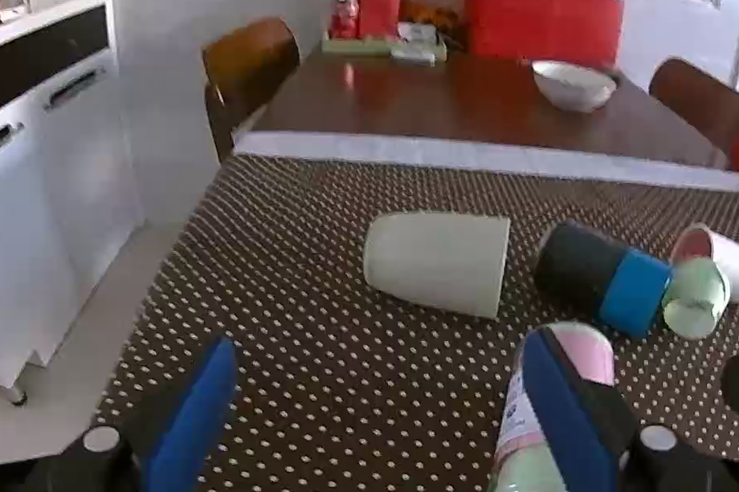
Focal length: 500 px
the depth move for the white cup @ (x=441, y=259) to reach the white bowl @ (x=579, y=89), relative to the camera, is farther
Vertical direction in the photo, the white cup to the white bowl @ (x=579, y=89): up.
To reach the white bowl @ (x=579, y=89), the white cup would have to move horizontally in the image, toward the right.
